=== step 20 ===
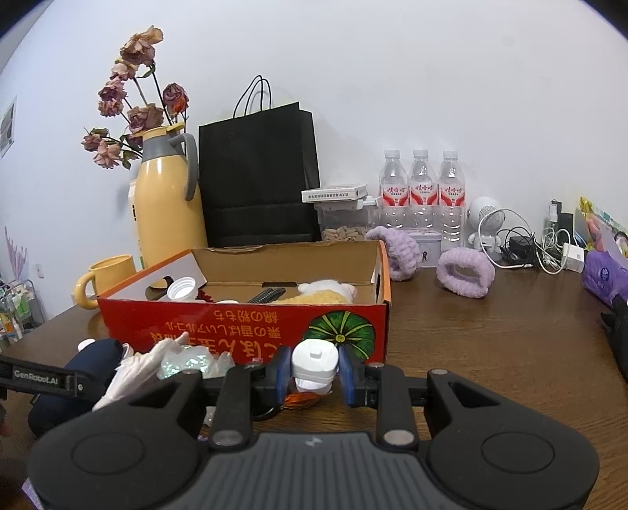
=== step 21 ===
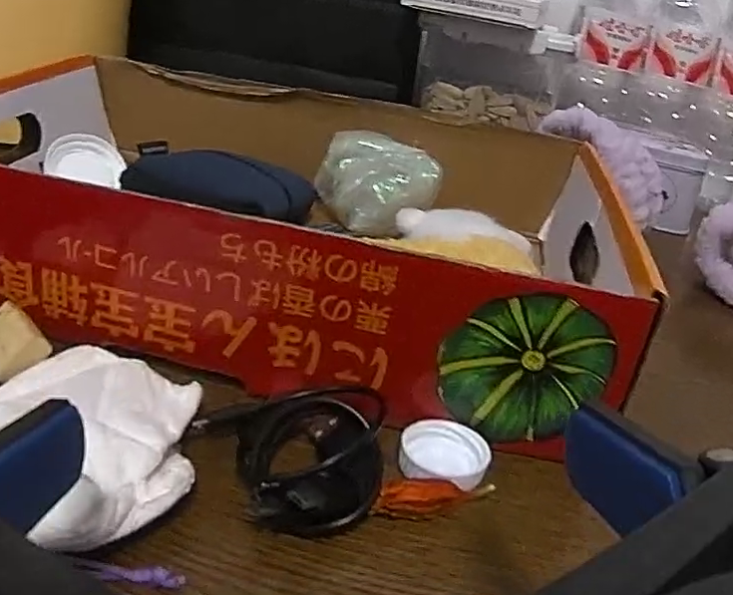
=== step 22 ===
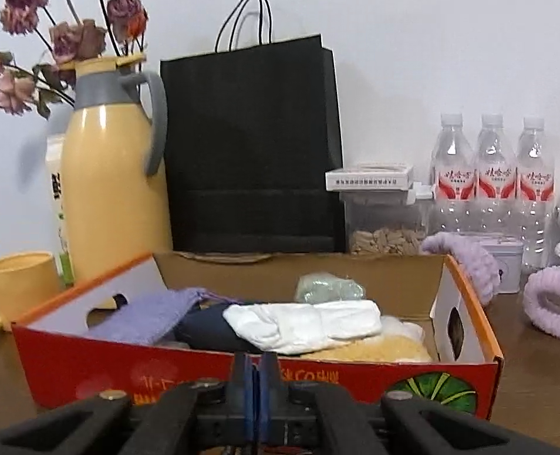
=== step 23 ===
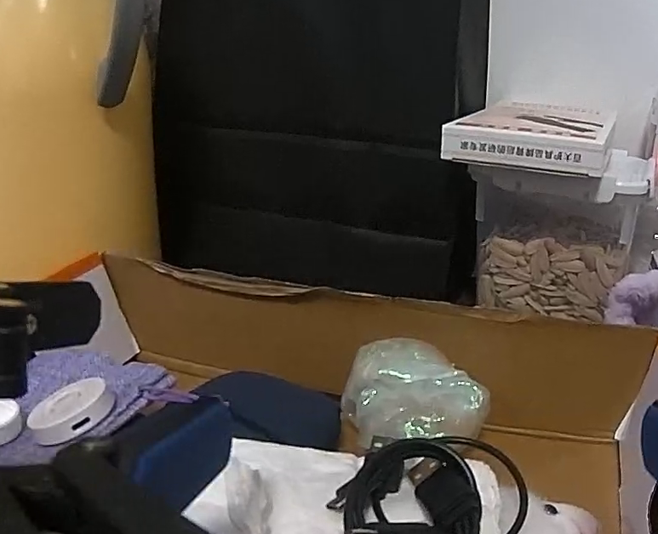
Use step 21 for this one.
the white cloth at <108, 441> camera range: 20.1 cm
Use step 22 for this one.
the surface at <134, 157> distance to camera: 48.5 cm
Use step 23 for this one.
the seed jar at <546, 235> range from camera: 38.8 cm
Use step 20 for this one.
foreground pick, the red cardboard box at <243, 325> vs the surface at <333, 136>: the red cardboard box at <243, 325>
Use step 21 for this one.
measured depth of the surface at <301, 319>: 24.6 cm
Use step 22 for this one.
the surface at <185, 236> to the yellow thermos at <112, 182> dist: 17.3 cm
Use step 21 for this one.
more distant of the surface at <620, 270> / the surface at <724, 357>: the surface at <724, 357>
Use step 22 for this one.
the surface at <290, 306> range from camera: 31.6 cm
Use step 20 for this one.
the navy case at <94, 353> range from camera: 22.5 cm
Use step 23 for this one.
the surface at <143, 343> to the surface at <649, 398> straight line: 29.1 cm
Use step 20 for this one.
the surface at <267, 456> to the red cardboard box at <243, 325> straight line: 19.6 cm
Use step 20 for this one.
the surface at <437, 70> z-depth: 47.5 cm
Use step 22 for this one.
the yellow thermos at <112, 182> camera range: 47.8 cm
